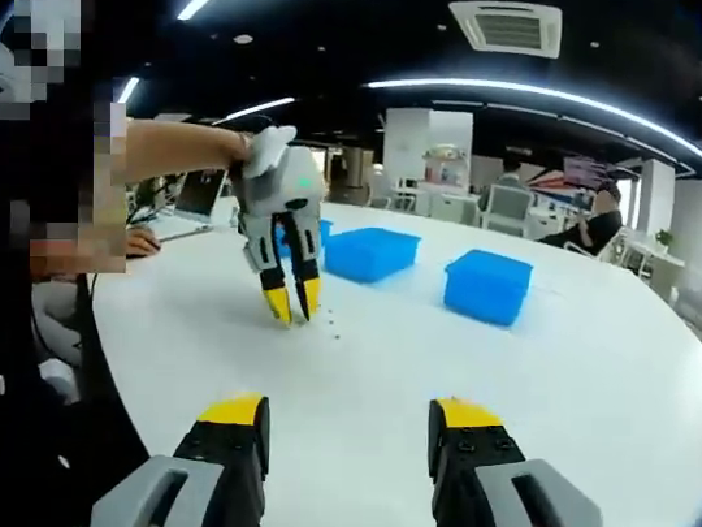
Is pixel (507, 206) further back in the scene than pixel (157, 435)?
Yes
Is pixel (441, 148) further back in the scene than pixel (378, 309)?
Yes
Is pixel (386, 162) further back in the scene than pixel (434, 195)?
Yes
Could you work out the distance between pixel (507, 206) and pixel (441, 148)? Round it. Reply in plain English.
Approximately 6 ft.
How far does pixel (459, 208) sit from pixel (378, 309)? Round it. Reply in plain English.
That's roughly 10 ft.
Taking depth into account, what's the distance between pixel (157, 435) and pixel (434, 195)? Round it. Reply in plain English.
It comes to 11 ft.
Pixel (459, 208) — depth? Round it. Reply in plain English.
The depth is 10 ft.
